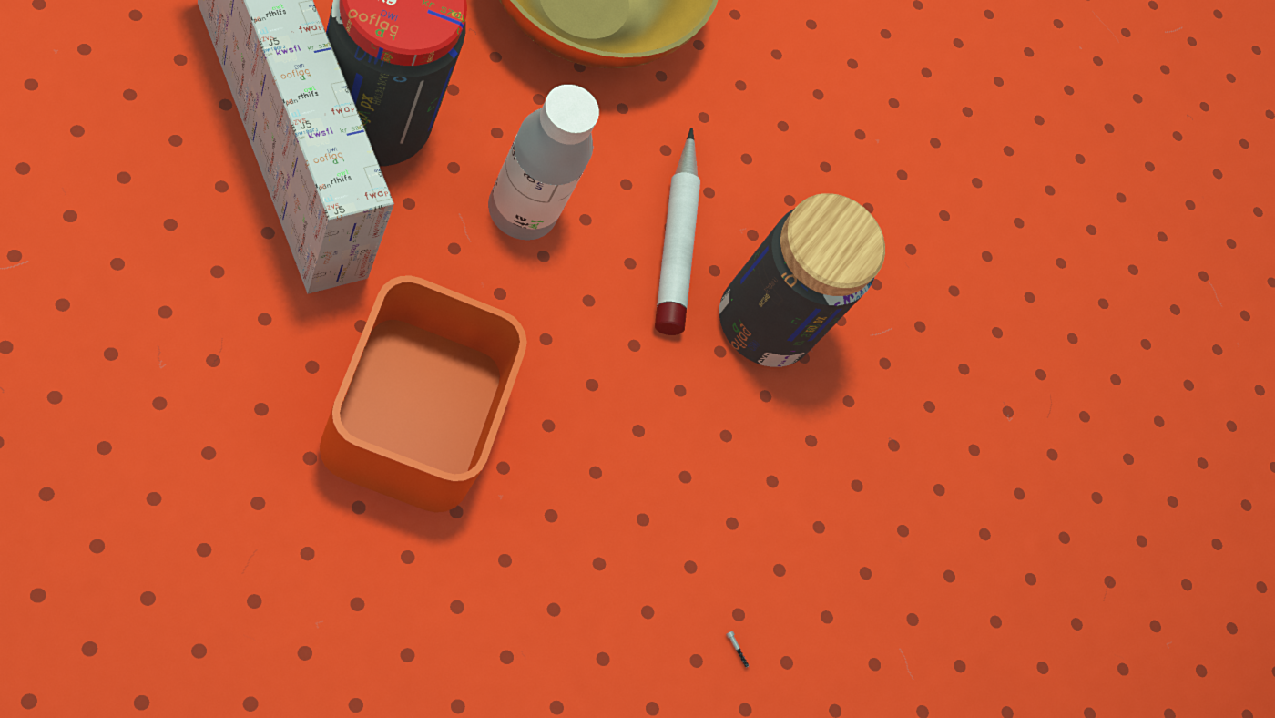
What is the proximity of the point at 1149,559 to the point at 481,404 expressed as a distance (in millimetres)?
429

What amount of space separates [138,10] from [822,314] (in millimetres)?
440

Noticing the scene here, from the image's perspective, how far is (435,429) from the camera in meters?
0.99

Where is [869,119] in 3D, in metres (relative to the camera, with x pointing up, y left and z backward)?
(0.158, -0.153, -1.165)

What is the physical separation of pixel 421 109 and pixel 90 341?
0.726ft

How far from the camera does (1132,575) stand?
1.09 meters

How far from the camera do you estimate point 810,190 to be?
44.49 inches

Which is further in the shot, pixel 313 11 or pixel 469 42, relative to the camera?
pixel 469 42

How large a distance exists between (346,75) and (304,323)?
0.14 metres

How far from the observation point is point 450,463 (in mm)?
987

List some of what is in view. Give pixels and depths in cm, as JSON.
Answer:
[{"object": "bottle", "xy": [545, 164], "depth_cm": 97.9}, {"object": "jar", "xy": [801, 280], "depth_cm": 97.5}]

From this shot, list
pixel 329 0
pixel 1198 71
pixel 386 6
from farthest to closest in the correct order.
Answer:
pixel 1198 71 > pixel 329 0 > pixel 386 6

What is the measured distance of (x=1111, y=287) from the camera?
3.835 feet

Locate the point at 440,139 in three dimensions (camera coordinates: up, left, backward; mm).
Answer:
(132, 119, -1067)

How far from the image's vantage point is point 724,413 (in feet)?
3.45

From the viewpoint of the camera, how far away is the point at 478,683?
0.95 metres

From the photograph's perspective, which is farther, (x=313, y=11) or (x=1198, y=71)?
(x=1198, y=71)

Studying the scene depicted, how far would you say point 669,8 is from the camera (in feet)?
3.72
